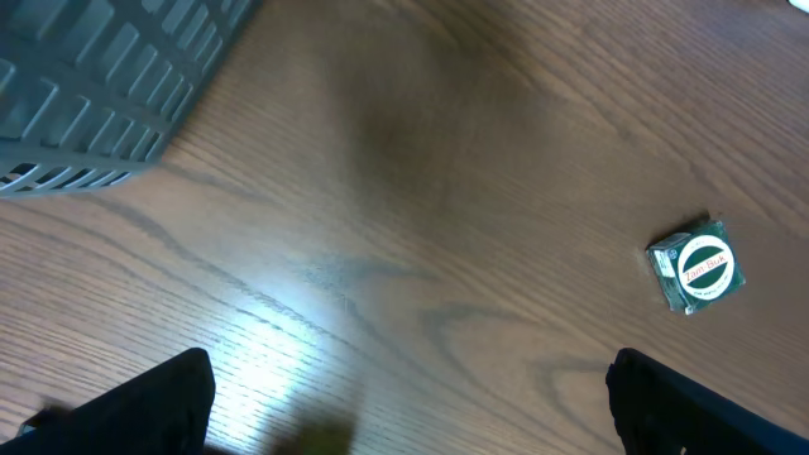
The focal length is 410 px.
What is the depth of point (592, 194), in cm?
36.1
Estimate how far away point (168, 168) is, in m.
0.309
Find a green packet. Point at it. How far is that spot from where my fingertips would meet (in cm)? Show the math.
Where the fingertips would meet: at (403, 373), depth ≈ 9.5 cm
Green packet: at (698, 271), depth ≈ 35.2 cm
Ahead = object depth − fingertip depth = 35.2 − 9.5 = 25.7 cm
Right of the fingertips ≈ 25.2 cm
Down from the fingertips ≈ 0.3 cm
Distance = √(ahead² + right² + down²) = √(25.7² + 25.2² + 0.3²) = 36.0 cm
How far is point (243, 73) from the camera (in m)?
0.315
